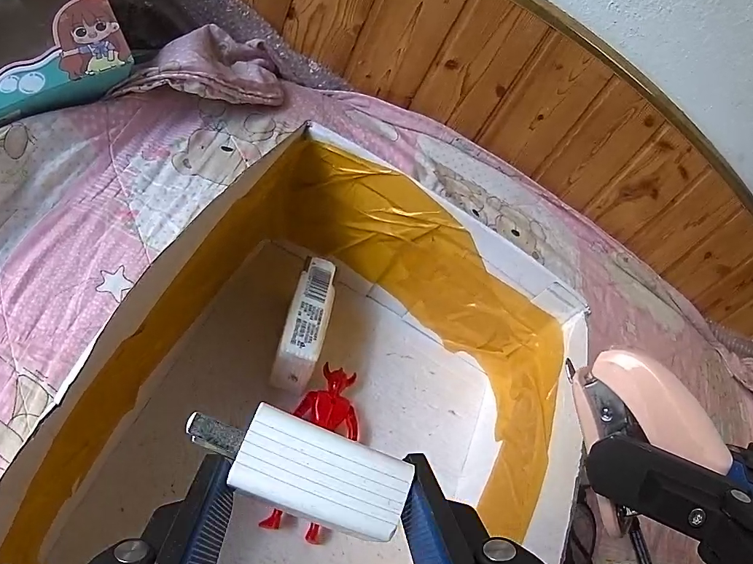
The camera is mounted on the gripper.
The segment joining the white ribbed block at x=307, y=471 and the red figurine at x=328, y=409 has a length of 18.7 centimetres.
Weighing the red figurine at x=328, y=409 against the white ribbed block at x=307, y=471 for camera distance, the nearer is the white ribbed block.
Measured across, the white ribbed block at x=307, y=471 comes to 2.1 centimetres.
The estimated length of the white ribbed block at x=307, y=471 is 4.1 centimetres.
